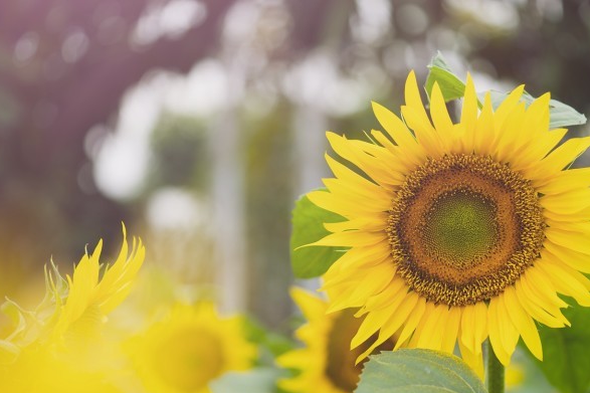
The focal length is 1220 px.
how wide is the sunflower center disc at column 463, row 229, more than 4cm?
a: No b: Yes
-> b
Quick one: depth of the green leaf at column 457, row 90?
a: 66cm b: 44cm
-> a
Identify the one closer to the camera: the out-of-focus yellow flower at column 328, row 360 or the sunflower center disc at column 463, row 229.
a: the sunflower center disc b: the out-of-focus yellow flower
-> a
